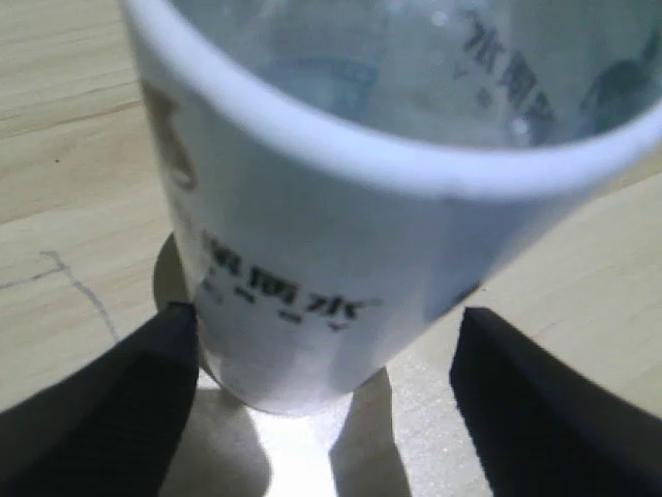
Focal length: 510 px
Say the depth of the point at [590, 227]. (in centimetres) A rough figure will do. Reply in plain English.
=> Around 23 centimeters.
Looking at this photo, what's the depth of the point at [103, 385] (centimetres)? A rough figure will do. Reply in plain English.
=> That's 8 centimeters.
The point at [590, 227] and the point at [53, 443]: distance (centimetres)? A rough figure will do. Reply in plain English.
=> About 23 centimeters, straight-line.
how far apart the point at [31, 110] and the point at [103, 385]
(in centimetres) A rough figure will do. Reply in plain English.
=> It's about 18 centimeters.
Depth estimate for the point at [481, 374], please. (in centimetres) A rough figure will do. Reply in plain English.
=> I'd say 11 centimeters.
